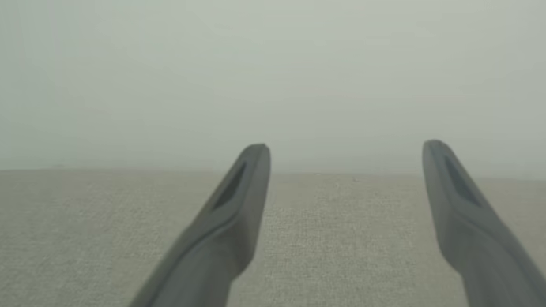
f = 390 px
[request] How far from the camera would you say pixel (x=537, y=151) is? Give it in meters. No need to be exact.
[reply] 0.58 m
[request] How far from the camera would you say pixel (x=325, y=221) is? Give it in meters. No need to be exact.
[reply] 0.36 m
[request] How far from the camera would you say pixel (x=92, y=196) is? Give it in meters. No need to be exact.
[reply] 0.41 m
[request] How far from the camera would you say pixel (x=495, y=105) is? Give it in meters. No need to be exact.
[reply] 0.55 m
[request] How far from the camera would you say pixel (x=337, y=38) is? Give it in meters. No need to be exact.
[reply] 0.52 m
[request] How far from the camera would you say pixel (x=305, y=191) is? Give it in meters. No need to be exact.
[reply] 0.41 m
